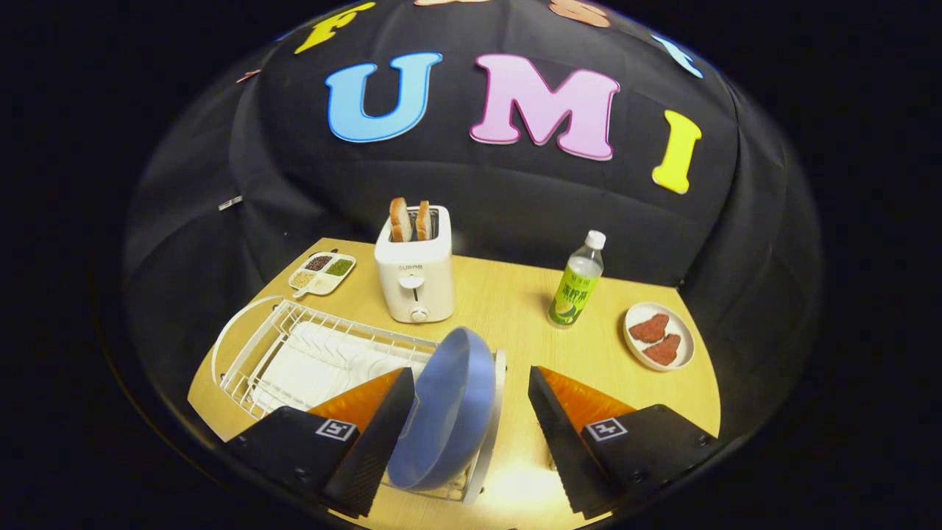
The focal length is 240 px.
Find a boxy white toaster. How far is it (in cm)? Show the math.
Pixel: (415, 268)
Endpoints: (376, 266), (452, 262)
Apparent size = √((452 - 376)² + (266 - 262)²) = 76 px
Real size ≈ 11.2 cm
Depth = focal length × real size / apparent size = 240 × 11.2 / 76 = 35.4 cm
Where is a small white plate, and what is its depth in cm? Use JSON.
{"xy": [659, 337], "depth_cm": 38.5}
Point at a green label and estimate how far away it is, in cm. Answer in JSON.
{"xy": [578, 283], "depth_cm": 35.7}
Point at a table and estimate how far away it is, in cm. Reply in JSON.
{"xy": [507, 294], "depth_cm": 50.3}
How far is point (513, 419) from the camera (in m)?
0.28
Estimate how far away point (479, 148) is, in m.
0.47
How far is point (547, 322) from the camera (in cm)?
44.4
